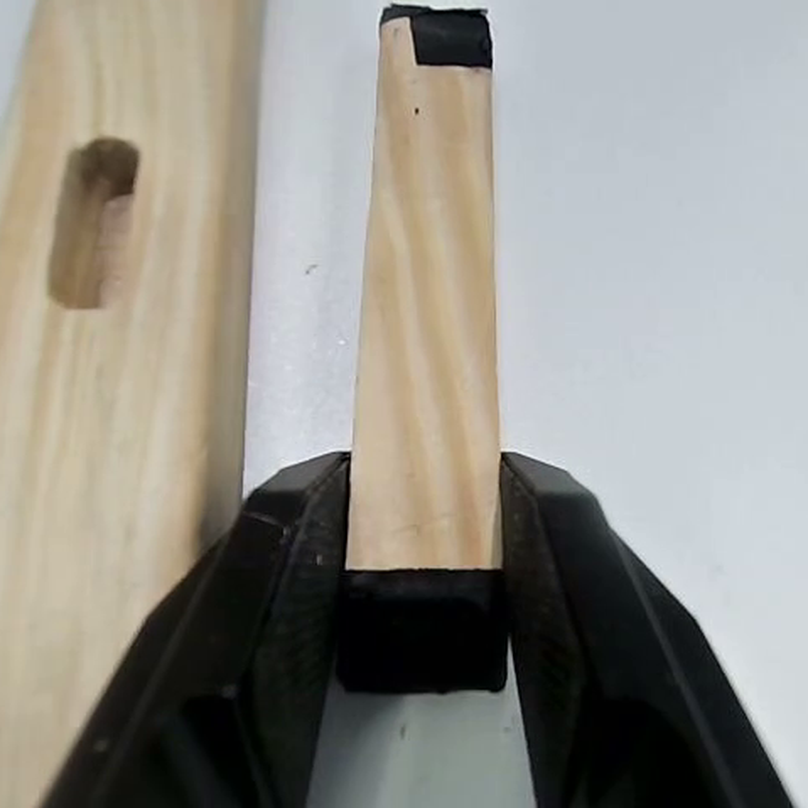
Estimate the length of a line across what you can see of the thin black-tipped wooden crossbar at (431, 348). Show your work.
True span ≈ 2.5 cm
Edges: (360, 348), (496, 348)
Span in the image = 496 - 360 = 136 px
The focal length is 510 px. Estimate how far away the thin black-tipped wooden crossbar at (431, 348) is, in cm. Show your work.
Distance from the camera = focal length × true span / span in the image = 510 × 2.5 / 136 = 9.4 cm
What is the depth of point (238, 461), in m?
0.093
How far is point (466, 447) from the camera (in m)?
0.088
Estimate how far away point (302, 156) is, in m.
0.114
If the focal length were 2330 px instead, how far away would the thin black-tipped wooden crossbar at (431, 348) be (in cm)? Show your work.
Distance from the camera = focal length × true span / span in the image = 2330 × 2.5 / 136 = 42.8 cm
